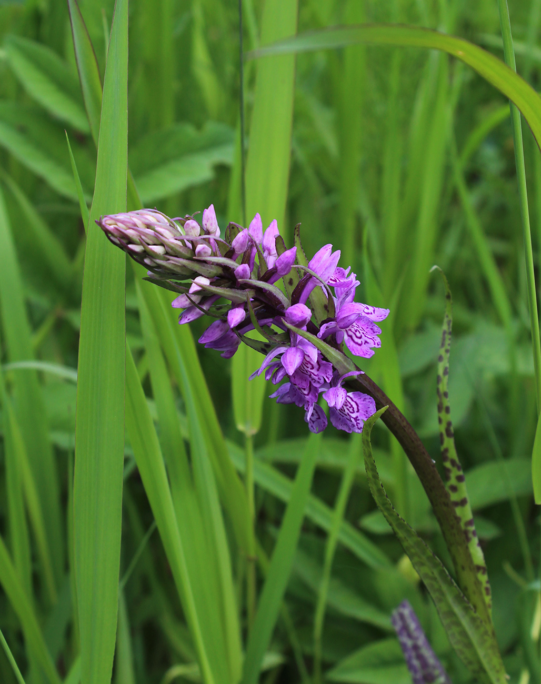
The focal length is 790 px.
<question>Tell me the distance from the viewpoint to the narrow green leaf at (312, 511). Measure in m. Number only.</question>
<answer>0.284</answer>
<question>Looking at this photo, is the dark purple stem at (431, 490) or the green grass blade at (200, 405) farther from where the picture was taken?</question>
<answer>green grass blade</answer>
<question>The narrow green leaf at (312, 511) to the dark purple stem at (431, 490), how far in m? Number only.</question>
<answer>0.107</answer>
